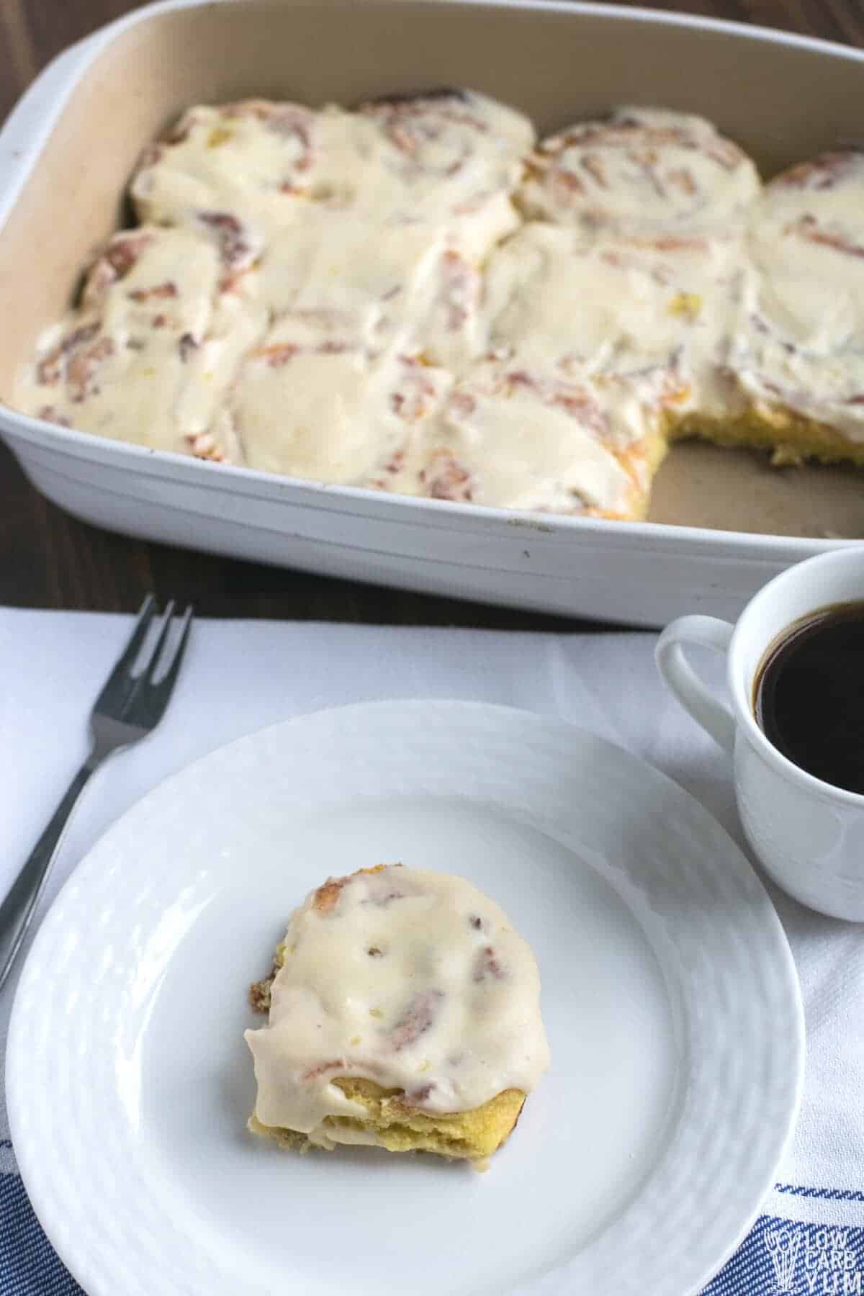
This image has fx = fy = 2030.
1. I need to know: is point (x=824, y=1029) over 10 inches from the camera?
Yes.
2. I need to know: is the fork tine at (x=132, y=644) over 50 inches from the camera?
No.
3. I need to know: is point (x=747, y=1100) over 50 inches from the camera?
No.
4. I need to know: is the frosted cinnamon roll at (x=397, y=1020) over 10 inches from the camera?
Yes.
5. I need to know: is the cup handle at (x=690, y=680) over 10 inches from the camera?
Yes.
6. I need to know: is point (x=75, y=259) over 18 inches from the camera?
Yes.
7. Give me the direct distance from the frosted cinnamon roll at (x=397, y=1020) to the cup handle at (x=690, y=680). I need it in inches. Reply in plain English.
I'd say 5.0 inches.
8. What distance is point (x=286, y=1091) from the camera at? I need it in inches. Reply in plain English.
19.1 inches.
